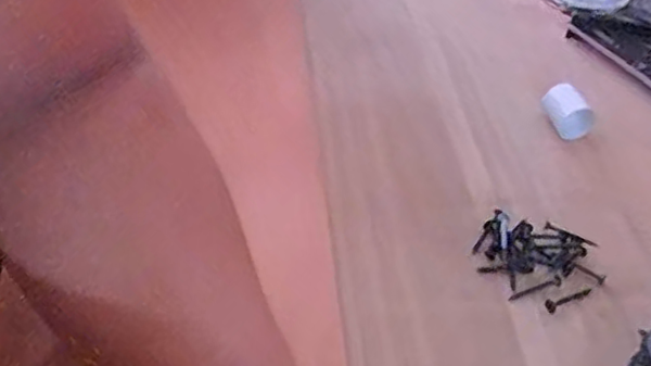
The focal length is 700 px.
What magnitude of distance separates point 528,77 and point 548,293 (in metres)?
0.208

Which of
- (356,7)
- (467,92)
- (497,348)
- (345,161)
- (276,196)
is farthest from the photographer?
(356,7)

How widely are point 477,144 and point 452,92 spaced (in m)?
0.065

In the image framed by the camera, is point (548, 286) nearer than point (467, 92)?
Yes

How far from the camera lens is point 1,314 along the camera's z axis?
0.298 meters

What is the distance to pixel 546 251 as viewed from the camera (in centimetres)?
42.1

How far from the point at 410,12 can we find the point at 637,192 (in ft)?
0.847

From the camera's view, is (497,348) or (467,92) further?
(467,92)

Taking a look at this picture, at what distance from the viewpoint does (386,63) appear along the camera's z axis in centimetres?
56.6

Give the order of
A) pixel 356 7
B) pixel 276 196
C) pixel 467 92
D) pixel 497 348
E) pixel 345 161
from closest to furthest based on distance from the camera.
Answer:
pixel 497 348, pixel 276 196, pixel 345 161, pixel 467 92, pixel 356 7

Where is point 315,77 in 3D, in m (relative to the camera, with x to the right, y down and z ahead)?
(-0.008, -0.082, 0.542)

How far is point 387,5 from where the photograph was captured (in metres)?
0.629

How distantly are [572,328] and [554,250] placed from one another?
0.052 m

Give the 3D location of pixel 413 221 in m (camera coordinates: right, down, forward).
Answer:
(0.057, 0.024, 0.450)

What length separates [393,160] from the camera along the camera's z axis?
1.613 feet

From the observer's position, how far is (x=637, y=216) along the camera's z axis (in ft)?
1.476

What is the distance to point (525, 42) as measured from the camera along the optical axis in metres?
0.587

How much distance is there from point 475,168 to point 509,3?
8.72 inches

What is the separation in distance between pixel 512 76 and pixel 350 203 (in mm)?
188

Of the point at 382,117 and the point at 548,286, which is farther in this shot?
the point at 382,117

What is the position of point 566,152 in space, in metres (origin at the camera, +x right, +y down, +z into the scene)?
(0.168, -0.021, 0.489)

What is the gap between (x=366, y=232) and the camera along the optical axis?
43.9cm

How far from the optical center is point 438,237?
439 millimetres
